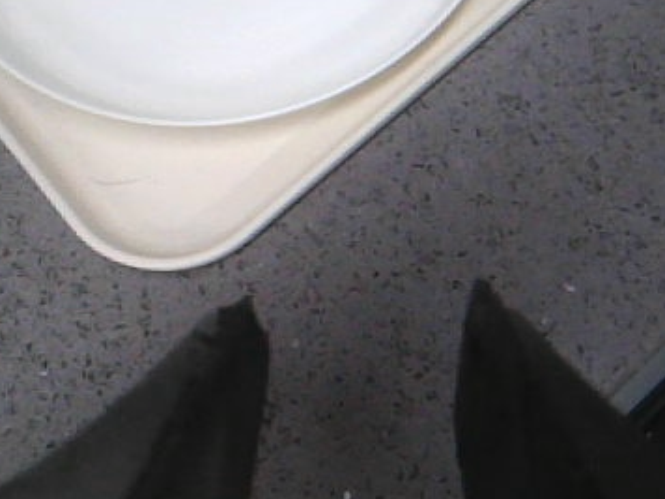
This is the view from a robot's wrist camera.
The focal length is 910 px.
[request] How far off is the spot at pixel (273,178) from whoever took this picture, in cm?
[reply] Approx. 26.6 cm.
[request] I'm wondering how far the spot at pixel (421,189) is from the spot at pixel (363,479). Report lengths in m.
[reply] Approx. 0.080 m.
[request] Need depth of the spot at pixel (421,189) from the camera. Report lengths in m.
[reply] Approx. 0.261 m.
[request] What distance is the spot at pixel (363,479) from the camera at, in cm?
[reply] Approx. 24.4 cm.
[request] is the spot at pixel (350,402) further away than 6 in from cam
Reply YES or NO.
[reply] YES.
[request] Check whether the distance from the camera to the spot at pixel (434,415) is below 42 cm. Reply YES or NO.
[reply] YES.
